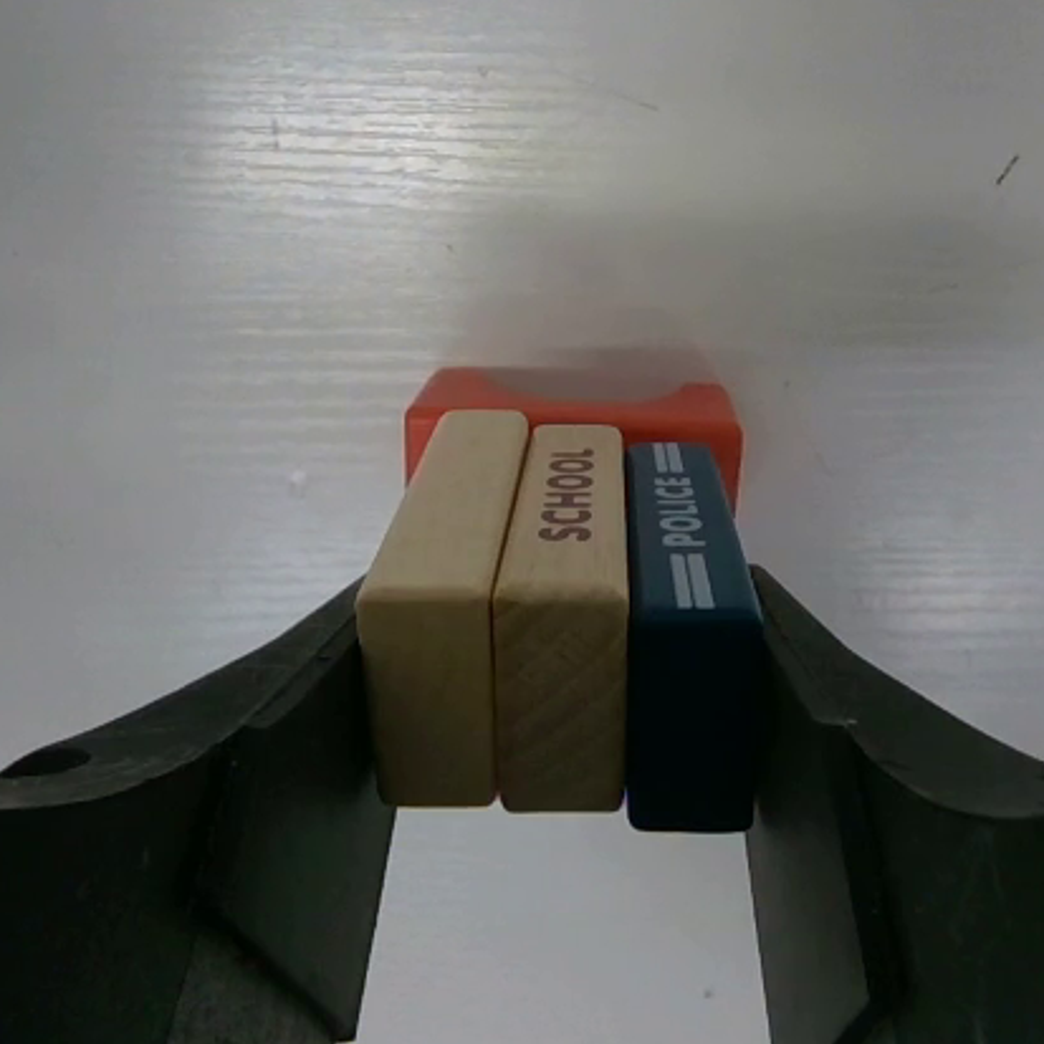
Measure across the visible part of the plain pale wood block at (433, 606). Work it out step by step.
Physical size ≈ 1.5 cm
Endpoints: (357, 599), (490, 612)
Size in pixels = √((490 − 357)² + (612 − 599)²) = 134 px
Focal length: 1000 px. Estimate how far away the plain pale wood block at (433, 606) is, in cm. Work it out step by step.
Depth = focal length × physical size ÷ size in pixels = 1000 × 1.5 ÷ 134 = 11.2 cm
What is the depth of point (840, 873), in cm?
7.2
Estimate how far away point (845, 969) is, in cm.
7.1
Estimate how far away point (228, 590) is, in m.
0.22
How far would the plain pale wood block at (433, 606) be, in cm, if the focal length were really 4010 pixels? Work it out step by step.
Depth = focal length × physical size ÷ size in pixels = 4010 × 1.5 ÷ 134 = 44.9 cm
